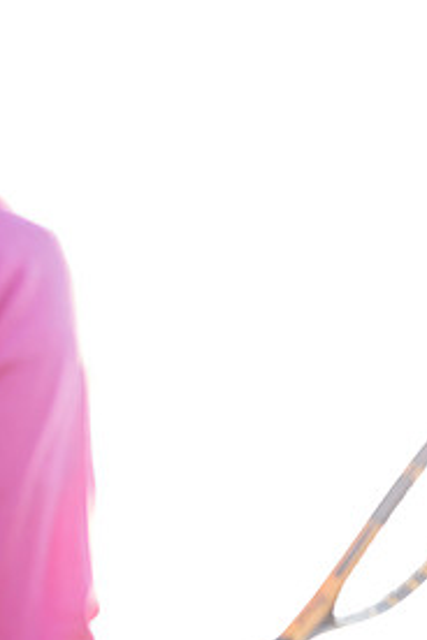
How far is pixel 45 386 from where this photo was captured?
1.56 m

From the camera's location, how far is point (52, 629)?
5.03 ft

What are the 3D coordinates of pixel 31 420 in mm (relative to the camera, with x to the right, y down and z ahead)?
(-159, 89, 1537)

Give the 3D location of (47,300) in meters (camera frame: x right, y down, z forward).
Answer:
(-0.15, -0.02, 1.59)

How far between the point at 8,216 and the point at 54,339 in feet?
0.41

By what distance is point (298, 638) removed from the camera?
2563mm

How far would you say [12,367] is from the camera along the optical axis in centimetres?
155

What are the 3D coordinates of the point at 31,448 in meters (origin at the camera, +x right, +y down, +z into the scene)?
(-0.16, 0.11, 1.53)

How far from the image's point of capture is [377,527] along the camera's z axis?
281cm

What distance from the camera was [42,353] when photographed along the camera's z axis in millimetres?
1562

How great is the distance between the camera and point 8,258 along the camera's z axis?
159 cm

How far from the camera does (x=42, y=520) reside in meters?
1.53

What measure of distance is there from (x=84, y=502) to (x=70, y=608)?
100 mm

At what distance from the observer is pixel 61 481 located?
1.56 metres

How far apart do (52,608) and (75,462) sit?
0.44ft
